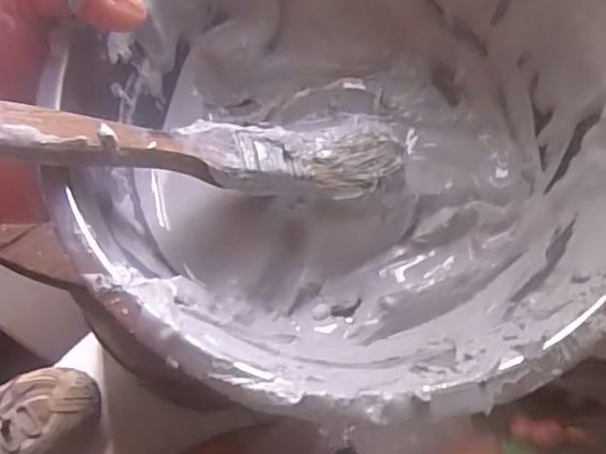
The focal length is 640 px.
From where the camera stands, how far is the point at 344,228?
243 mm

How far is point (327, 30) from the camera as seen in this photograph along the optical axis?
0.911ft

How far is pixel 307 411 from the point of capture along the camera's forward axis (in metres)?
0.176

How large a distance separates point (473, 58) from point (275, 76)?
0.084 metres

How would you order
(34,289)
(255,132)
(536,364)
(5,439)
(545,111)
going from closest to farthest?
(536,364) → (255,132) → (545,111) → (5,439) → (34,289)

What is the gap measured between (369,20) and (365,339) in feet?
0.448

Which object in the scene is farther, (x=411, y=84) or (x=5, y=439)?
(x=5, y=439)

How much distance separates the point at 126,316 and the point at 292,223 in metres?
0.079

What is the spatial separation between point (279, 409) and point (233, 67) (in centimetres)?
15.3

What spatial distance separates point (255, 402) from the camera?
177mm

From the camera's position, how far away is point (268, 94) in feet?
0.899

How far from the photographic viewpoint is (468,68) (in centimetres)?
27.4

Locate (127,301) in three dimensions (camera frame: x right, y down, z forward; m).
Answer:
(-0.052, 0.022, 0.185)

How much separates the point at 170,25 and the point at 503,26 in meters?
0.134

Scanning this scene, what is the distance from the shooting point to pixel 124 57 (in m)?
0.236

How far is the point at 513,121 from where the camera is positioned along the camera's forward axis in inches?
10.42

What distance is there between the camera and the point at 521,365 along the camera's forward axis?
18.3 centimetres

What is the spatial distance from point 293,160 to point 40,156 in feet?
0.282

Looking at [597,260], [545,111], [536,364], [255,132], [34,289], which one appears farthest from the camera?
[34,289]

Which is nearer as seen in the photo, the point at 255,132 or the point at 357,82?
the point at 255,132

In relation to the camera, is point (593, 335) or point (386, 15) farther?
point (386, 15)

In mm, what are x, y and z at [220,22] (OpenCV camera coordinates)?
(-35, -85, 266)

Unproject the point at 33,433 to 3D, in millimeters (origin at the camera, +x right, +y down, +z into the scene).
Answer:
(-265, 203, 615)
